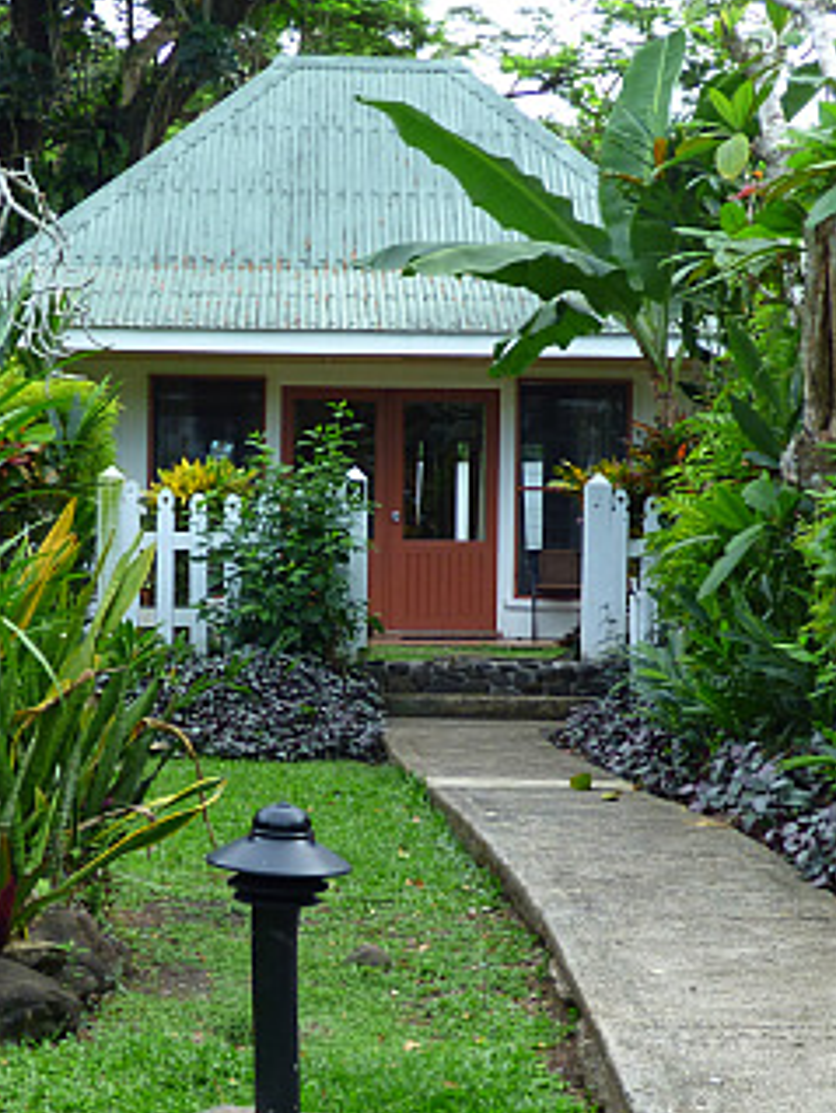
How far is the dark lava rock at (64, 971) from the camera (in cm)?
492.6
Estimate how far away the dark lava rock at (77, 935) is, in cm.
518.4
